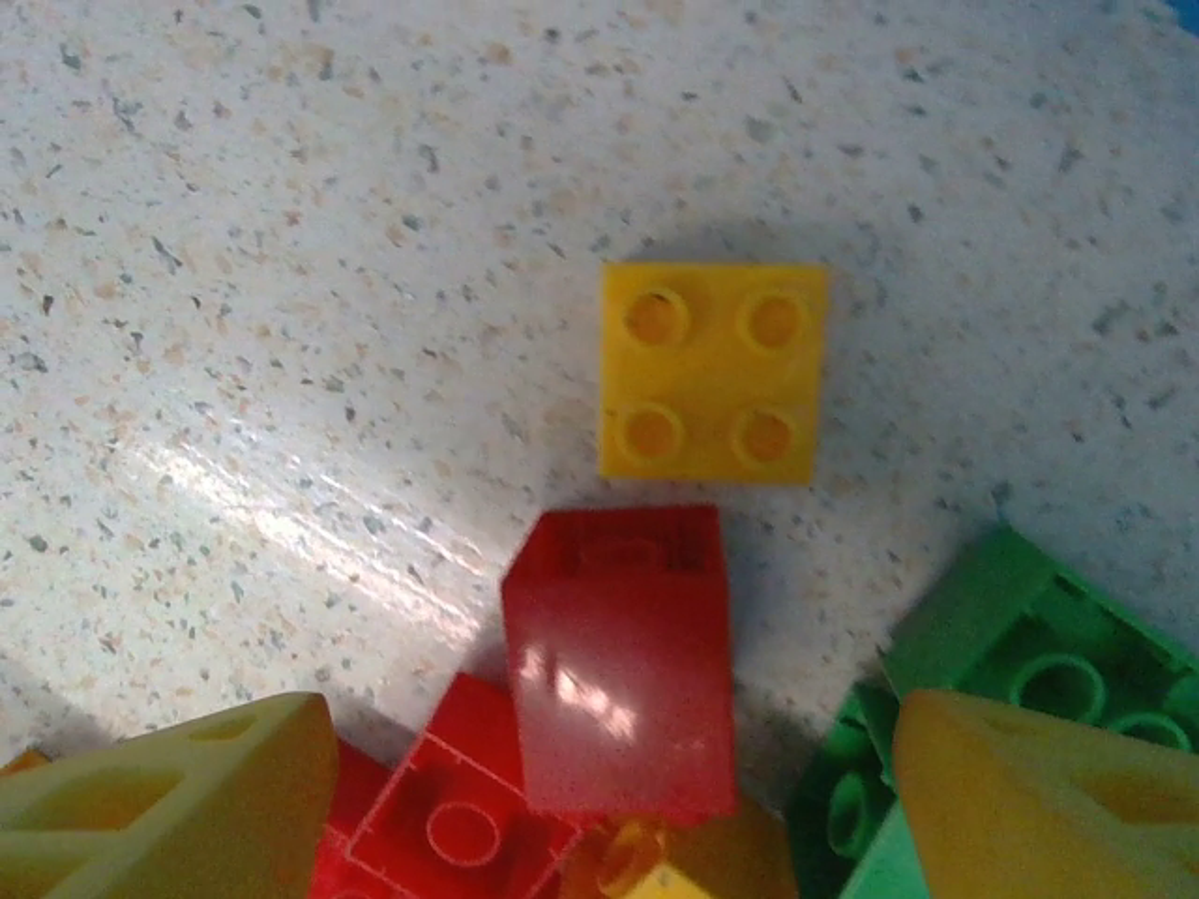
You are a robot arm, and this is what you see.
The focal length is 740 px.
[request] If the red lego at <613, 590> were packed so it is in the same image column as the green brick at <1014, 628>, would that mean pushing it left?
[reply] no
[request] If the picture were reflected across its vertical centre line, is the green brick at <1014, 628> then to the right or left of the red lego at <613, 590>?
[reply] left
